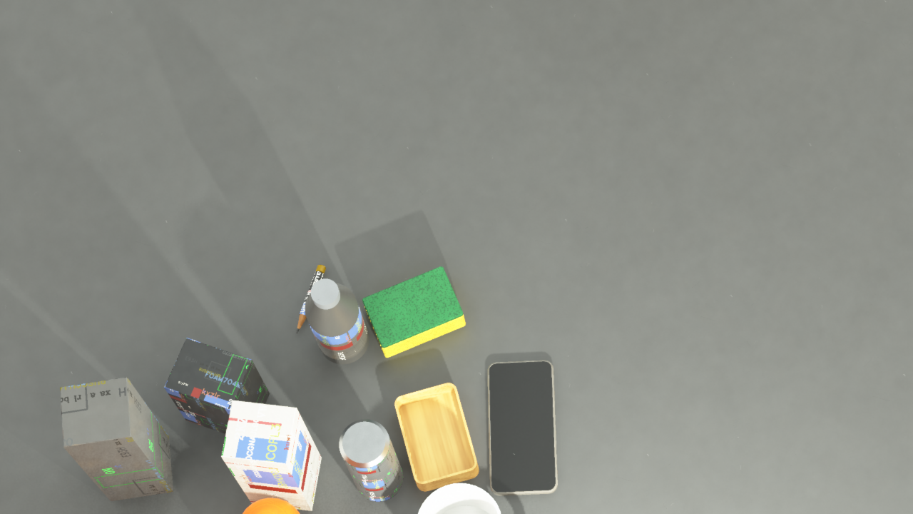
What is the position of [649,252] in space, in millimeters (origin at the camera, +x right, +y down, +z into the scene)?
(218, -5, 2347)

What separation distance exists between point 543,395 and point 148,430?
432 mm

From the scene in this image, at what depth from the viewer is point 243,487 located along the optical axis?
2.21 metres

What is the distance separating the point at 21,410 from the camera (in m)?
2.34

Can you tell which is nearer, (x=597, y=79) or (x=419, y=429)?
(x=419, y=429)

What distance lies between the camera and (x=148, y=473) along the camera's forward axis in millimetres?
2218

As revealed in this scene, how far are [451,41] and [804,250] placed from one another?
19.27 inches

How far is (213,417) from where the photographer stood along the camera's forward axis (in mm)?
2255

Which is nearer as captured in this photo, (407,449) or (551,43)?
(407,449)

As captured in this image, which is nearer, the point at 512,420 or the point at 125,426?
the point at 125,426

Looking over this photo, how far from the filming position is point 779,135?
7.835 feet

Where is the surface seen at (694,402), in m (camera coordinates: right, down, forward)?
(0.261, 0.159, 2.275)

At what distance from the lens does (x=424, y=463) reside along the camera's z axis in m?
2.27

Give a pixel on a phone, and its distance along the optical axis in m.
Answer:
(522, 427), 2.272 m

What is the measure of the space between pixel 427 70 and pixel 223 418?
0.50 metres

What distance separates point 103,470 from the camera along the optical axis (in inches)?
86.21

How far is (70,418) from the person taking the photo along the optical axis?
2116mm

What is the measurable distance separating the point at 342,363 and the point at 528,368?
20.9 cm
